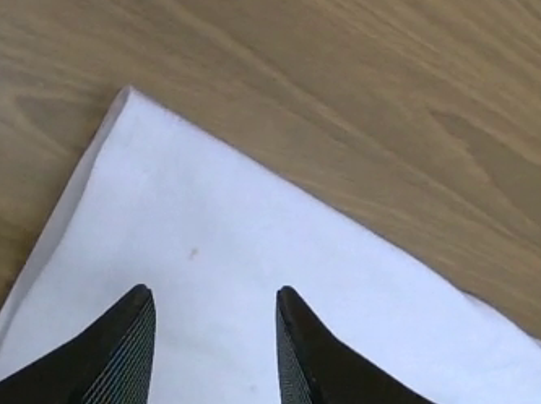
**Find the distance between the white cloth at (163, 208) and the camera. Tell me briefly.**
Relative to the camera, the white cloth at (163, 208) sits at a depth of 23.6 cm.

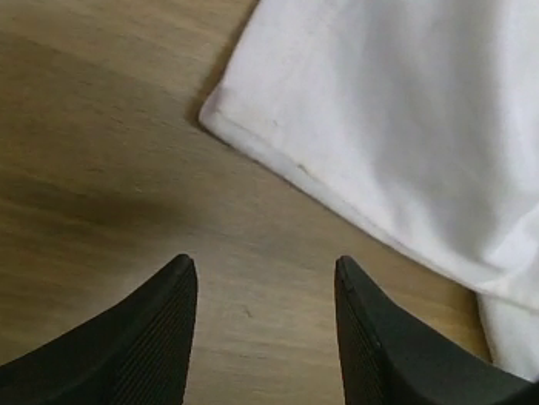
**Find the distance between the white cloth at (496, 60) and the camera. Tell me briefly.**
Relative to the camera, the white cloth at (496, 60) sits at a depth of 16.5 cm.

